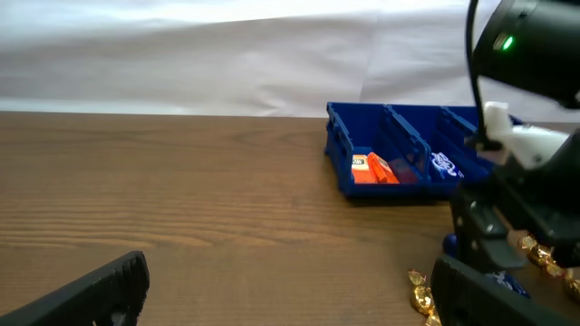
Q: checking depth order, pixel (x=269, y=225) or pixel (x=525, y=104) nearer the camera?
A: pixel (x=269, y=225)
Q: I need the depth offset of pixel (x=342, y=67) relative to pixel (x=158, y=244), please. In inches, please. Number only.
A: 9.8
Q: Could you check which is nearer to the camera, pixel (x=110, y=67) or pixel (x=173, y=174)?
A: pixel (x=173, y=174)
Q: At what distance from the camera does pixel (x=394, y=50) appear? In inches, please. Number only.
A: 21.8
